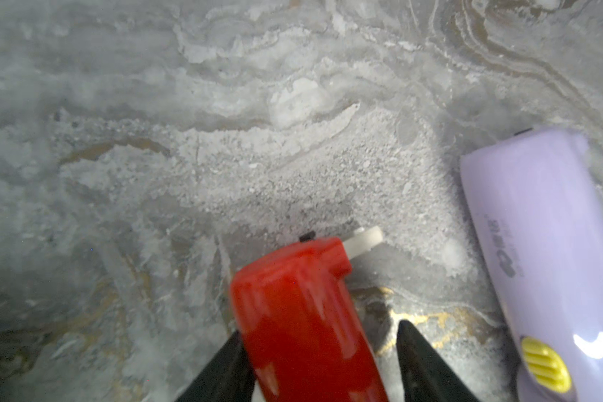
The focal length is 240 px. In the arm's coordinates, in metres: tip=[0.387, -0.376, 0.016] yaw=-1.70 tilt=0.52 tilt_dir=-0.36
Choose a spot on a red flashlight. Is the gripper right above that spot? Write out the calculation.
Red flashlight: pixel (296, 316)
Going straight down, the gripper lands at: (328, 335)
Gap right in the image ≈ -0.012 m
Gap up in the image ≈ 0.017 m
Image right, in the arm's axes = (cos(yaw), sin(yaw)) = (cos(-1.70), sin(-1.70)) = (-0.129, -0.992)
Image up, in the arm's axes = (-sin(yaw), cos(yaw)) = (0.992, -0.129)
Move = gap right × image right + gap up × image up = -0.012 × (-0.129, -0.992) + 0.017 × (0.992, -0.129) = (0.018, 0.010) m
Target = tip + move = (0.387, -0.376) + (0.018, 0.010) = (0.405, -0.366) m
Length of the move = √(0.018² + 0.010²) = 0.021 m
Lined up (within 0.02 m)? 0.021 ≥ 0.02, so no
